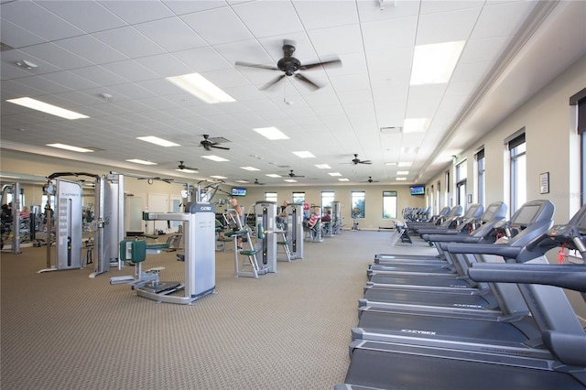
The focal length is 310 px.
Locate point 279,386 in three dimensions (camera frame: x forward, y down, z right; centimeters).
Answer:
(213, 132, -9)

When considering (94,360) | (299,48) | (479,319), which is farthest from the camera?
(299,48)

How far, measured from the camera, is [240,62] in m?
3.57

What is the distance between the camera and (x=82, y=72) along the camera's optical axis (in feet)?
13.9

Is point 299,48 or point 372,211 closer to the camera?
point 299,48

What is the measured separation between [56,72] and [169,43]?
1.99 m

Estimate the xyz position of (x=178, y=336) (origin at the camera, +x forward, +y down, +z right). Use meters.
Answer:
(2.96, 1.35, -1.09)

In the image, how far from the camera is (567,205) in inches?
133

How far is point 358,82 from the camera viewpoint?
4484 millimetres

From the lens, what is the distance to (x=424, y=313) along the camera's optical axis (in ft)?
10.4

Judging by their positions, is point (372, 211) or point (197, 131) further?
point (372, 211)

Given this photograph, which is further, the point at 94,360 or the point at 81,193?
the point at 81,193

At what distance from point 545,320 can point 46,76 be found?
6135 mm

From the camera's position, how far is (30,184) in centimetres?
1012

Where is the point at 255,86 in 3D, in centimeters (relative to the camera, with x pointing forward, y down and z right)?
(464, -162, -57)

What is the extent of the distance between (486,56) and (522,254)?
2.63 m

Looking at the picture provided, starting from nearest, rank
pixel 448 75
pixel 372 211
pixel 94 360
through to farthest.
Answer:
1. pixel 94 360
2. pixel 448 75
3. pixel 372 211

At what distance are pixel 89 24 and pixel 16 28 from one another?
80 cm

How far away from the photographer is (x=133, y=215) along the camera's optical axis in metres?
13.9

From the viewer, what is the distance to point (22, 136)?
7652 millimetres

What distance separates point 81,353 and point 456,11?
4.44 metres

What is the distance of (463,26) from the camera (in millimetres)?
3055

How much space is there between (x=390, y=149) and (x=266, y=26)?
6.98 metres
